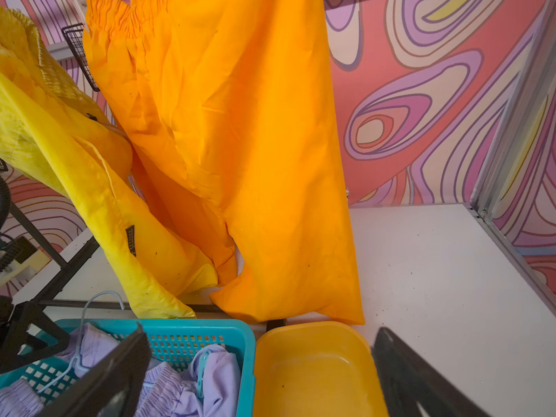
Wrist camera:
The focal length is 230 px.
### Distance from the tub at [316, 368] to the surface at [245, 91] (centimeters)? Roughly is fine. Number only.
36

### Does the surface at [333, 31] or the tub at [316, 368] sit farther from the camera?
surface at [333, 31]

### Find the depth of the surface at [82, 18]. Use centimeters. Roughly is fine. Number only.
51

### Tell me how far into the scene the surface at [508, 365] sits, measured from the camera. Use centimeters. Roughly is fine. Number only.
34

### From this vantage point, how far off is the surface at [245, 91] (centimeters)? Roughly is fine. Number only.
20

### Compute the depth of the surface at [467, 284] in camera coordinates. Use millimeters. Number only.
437

